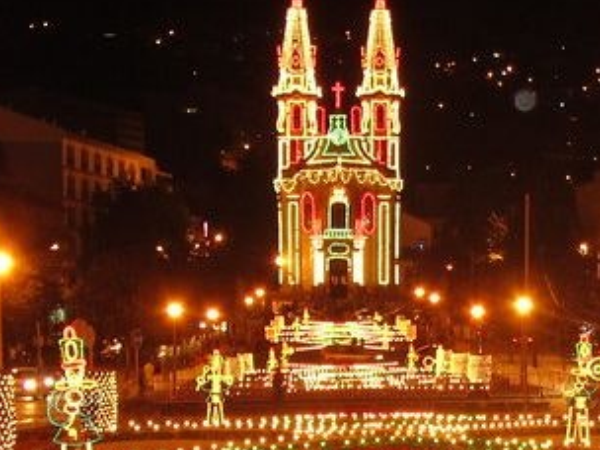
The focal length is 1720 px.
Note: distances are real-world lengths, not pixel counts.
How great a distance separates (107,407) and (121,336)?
131 ft

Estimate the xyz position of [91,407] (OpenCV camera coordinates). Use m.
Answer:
(-3.76, 3.31, 30.84)

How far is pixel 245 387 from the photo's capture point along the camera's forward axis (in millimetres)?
47991

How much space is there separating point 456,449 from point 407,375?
87.7 ft

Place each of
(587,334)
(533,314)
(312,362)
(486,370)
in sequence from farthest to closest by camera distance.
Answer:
(533,314) → (312,362) → (486,370) → (587,334)

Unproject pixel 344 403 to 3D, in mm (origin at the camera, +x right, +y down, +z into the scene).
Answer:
(1099, 4433, 42711)

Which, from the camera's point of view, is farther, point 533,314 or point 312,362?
point 533,314

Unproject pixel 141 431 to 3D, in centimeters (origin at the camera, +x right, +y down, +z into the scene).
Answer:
(-303, 395, 3265)

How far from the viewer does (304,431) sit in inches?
1304

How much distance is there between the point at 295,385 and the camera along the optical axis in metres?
49.5

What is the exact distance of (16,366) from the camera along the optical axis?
61.7 m

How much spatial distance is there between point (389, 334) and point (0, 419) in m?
50.3

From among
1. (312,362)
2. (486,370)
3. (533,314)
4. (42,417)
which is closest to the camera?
(42,417)

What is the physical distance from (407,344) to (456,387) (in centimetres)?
2424

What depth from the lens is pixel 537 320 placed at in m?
80.9

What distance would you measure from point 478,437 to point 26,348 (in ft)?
140

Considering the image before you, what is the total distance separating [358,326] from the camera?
74398 millimetres

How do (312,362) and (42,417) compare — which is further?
(312,362)

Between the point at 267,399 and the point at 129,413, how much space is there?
5.11 metres

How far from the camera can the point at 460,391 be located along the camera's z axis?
152 ft

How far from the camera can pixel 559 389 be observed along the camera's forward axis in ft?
172

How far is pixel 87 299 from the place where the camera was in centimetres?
7451

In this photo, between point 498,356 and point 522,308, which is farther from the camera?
point 498,356
